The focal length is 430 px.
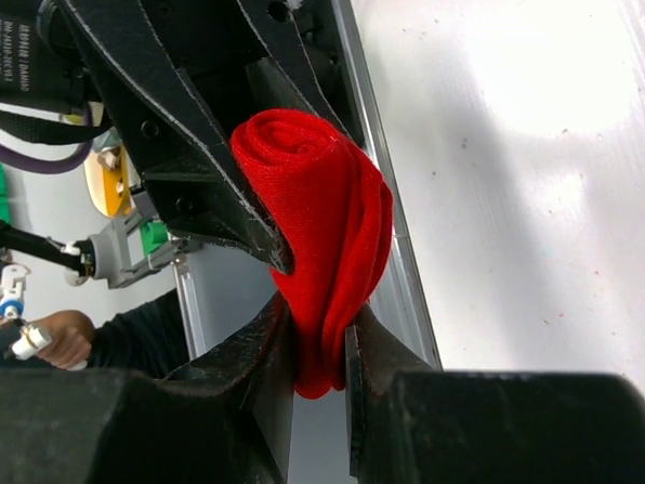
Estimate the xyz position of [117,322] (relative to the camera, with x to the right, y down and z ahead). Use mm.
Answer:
(-566, 221, 1191)

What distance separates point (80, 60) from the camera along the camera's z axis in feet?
0.660

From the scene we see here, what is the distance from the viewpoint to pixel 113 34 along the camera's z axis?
12.8 cm

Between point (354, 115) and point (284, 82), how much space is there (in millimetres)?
337

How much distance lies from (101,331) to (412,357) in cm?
123.7

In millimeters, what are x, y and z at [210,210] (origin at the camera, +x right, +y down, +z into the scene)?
(-42, -12, 160)

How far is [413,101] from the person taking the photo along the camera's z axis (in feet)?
1.345

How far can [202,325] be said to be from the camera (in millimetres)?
805

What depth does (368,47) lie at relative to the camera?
448 mm

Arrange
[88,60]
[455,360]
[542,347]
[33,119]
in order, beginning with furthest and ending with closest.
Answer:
[455,360] → [542,347] → [33,119] → [88,60]

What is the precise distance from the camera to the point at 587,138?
300 mm

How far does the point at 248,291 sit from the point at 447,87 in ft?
1.403

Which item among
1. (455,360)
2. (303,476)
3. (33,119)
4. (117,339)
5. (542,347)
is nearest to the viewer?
(33,119)

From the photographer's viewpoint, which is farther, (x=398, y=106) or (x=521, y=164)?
(x=398, y=106)

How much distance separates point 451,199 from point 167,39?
29.6 centimetres

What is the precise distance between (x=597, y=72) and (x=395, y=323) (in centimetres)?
28.6

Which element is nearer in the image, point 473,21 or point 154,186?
point 154,186

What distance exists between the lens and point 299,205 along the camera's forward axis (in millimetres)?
99

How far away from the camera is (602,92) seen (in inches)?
11.41

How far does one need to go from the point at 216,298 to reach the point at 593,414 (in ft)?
2.475

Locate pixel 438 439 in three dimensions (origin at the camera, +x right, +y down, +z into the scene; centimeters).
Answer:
(0.9, 1.4, 3.1)

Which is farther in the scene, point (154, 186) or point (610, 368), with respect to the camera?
point (610, 368)

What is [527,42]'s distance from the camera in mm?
325
